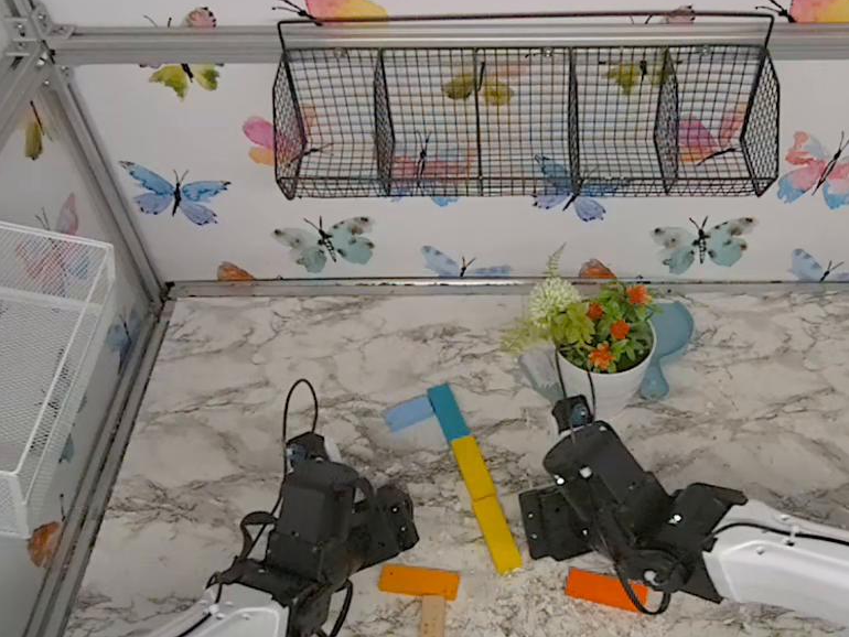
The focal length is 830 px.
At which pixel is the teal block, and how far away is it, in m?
(442, 397), 1.111 m
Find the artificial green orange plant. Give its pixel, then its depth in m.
(604, 330), 0.983 m
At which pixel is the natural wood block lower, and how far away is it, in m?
(431, 606), 0.916 m
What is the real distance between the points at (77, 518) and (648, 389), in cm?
74.6
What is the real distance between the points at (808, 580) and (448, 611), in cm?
47.6
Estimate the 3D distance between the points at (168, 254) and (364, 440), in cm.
43.6
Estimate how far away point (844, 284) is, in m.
1.274
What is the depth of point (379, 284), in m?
1.284
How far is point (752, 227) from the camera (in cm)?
120.5
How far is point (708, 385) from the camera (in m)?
1.127
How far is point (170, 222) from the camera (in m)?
1.179
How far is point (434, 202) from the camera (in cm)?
116.9
